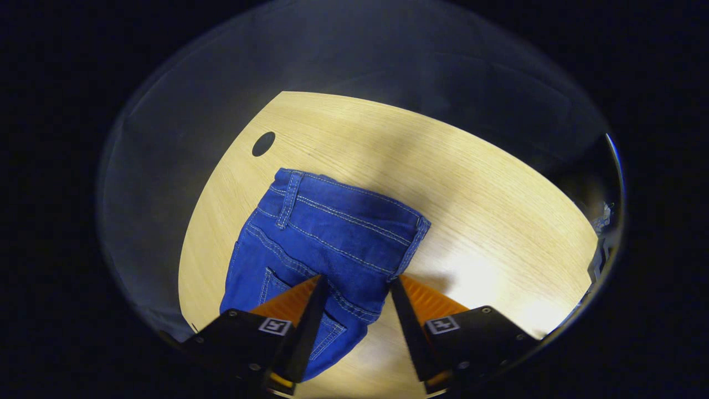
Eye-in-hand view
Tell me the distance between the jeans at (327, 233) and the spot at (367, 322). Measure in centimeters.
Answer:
10 centimeters
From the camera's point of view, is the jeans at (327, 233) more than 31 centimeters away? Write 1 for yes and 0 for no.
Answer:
0
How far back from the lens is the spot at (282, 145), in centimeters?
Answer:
24 centimeters
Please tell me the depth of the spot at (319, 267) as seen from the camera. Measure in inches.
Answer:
6 inches
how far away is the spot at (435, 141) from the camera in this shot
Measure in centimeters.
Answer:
16 centimeters
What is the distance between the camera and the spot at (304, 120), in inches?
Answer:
9 inches
